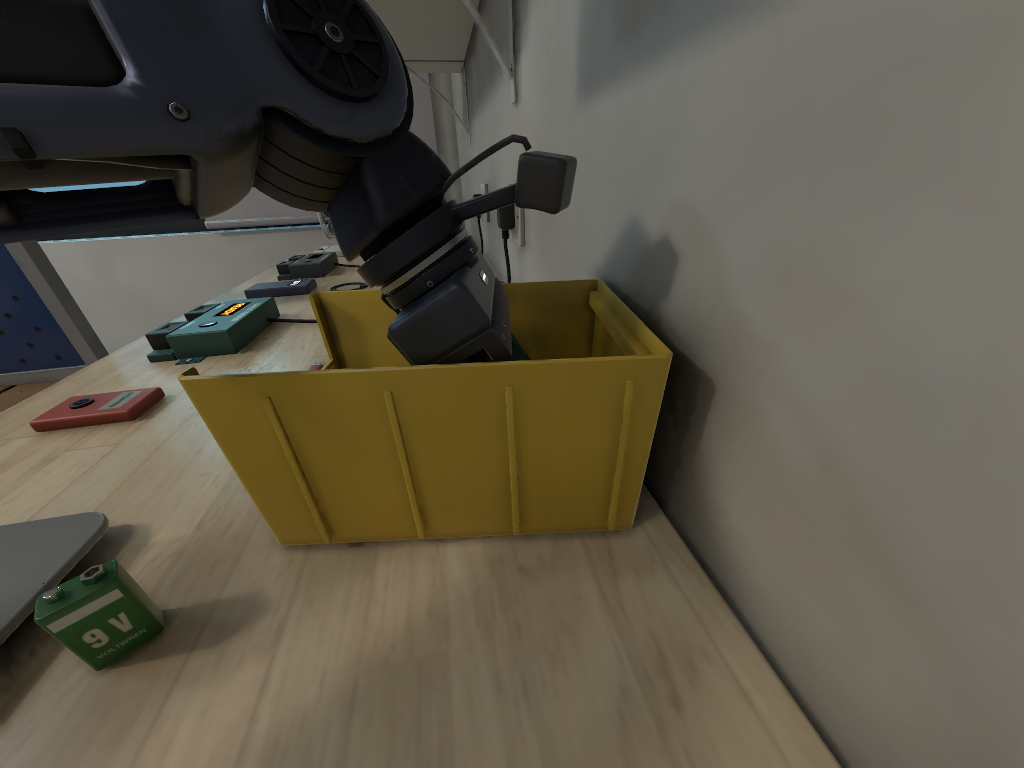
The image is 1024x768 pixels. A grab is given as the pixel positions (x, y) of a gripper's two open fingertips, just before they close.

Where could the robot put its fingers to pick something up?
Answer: [[67, 673], [152, 577]]

